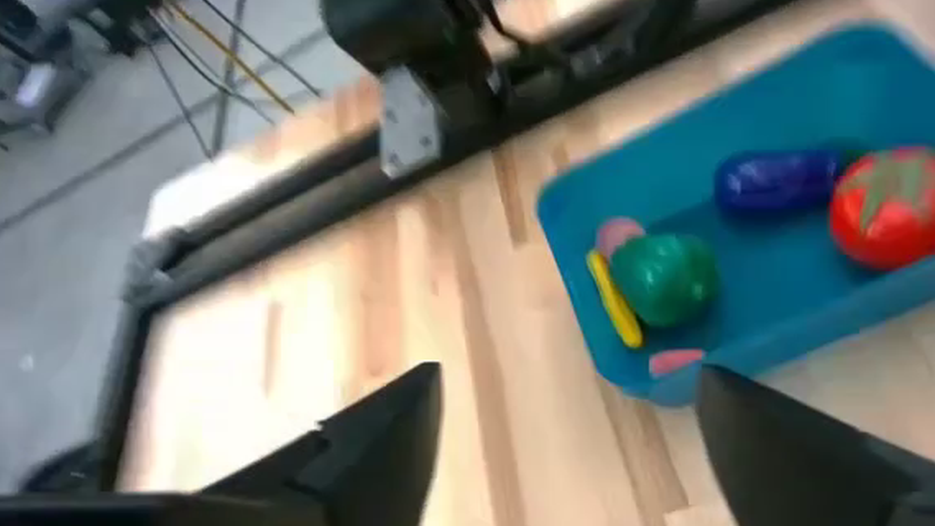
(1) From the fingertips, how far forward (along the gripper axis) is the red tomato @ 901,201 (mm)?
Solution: 140mm.
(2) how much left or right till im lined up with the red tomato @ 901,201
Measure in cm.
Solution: Right by 15.9cm.
